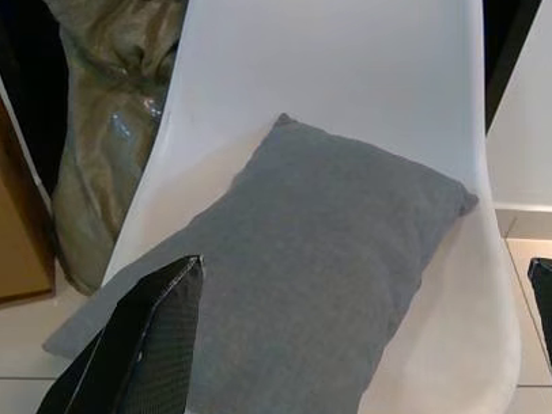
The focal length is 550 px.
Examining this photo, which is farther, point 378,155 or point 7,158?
point 7,158

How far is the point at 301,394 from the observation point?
16.40 inches

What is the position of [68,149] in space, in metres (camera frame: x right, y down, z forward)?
(-0.316, -0.088, 0.881)

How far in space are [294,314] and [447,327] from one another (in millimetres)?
177

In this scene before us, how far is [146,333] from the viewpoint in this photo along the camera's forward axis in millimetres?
83

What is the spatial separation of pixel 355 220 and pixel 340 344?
0.436 ft

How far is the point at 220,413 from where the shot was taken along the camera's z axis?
1.398ft

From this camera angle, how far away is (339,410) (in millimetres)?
409

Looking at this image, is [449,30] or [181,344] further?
[449,30]

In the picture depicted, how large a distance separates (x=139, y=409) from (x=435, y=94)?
0.630 meters

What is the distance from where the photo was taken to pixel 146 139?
83.4cm

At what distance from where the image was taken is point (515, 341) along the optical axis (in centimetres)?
52.2

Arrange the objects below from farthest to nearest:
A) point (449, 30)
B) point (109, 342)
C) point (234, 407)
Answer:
point (449, 30) → point (234, 407) → point (109, 342)

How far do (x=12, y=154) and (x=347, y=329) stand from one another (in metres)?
0.700

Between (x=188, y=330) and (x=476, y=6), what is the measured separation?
60.3cm

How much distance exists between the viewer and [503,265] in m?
0.571

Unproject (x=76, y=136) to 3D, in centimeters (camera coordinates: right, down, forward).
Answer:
(-29.5, -10.5, 85.5)

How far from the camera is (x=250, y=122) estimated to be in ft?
2.314

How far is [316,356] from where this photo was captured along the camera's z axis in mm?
435

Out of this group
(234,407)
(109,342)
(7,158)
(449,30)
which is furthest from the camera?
(7,158)

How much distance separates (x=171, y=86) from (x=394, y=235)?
324 mm

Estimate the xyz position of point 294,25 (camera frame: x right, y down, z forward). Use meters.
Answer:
(0.022, -0.213, 0.650)

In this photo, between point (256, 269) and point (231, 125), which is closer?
point (256, 269)
